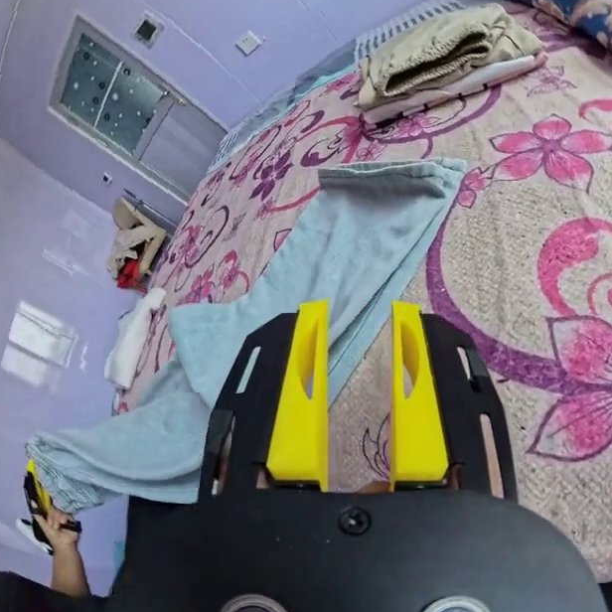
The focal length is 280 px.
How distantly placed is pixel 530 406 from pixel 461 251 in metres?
0.13

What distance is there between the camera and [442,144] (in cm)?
26.5

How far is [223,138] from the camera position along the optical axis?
151.0cm

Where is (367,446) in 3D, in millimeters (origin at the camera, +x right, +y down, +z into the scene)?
(41, 101, 184)

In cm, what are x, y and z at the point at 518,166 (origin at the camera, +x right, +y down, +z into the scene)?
(18.3, -12.7, 18.4)

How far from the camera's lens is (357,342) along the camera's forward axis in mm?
229

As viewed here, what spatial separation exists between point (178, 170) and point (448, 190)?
2063 millimetres

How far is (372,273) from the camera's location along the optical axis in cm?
24.9

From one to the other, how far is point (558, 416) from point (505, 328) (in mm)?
66

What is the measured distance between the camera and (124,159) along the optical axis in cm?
169.5

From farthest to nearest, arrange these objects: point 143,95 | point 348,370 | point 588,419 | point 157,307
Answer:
point 143,95 → point 157,307 → point 348,370 → point 588,419

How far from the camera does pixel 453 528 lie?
0.125 feet

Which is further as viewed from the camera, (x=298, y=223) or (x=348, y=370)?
(x=298, y=223)

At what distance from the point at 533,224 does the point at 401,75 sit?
29.5 cm

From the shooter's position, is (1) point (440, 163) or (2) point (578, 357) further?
(1) point (440, 163)

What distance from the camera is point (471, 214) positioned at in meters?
0.20

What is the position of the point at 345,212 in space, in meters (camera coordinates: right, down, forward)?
(0.043, -0.108, 0.312)

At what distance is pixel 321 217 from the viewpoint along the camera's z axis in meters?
0.34

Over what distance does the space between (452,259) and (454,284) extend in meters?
0.02

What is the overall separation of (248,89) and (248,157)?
30.80 inches

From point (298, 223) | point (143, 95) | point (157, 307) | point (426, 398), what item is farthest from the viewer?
point (143, 95)

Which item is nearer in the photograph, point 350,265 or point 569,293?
point 569,293

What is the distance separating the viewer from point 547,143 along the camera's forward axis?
0.550ft
